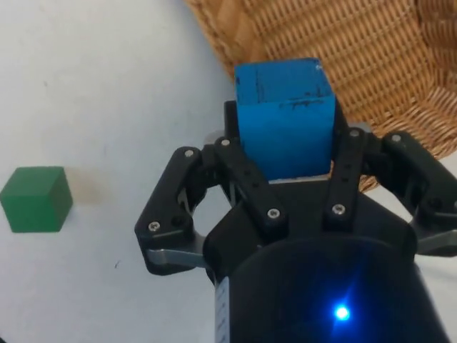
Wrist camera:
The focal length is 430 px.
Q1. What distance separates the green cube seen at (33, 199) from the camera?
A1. About 16.9 inches

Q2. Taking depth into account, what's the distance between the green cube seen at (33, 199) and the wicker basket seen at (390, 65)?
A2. About 14.1 inches

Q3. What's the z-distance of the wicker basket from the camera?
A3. About 15.4 inches

